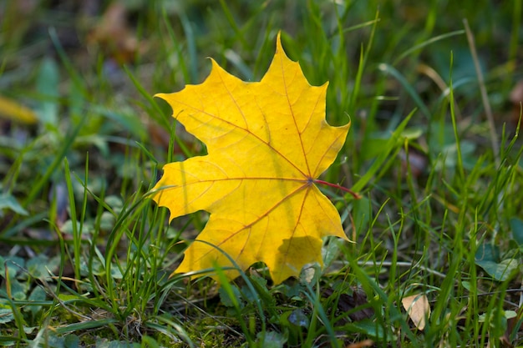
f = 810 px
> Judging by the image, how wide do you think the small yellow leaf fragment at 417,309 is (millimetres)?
Just about 11 mm.
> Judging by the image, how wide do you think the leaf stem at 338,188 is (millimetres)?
Just about 2 mm.
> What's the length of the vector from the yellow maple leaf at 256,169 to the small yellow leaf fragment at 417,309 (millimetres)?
Straight line: 103 mm.
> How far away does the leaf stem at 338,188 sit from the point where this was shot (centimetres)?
Somewhere near 41.3 cm.
